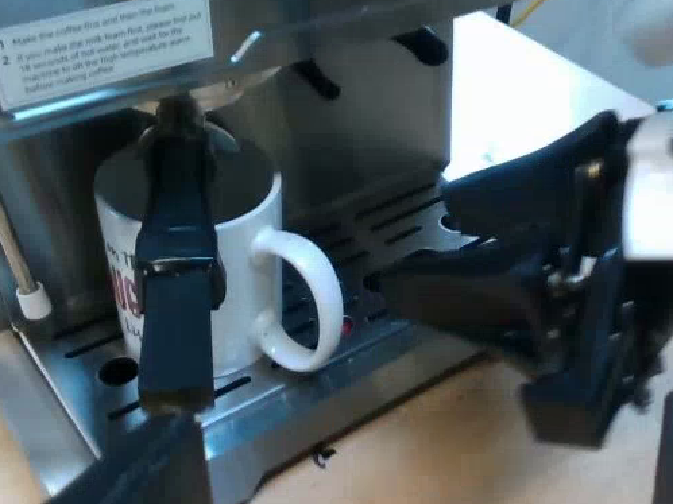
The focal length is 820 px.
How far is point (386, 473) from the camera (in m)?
0.437
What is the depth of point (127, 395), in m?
0.388
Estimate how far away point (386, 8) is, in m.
0.310
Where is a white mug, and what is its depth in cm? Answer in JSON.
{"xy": [243, 260], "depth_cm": 35.8}
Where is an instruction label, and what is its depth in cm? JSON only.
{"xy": [100, 45], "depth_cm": 24.6}
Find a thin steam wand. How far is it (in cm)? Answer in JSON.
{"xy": [2, 217], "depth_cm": 35.6}
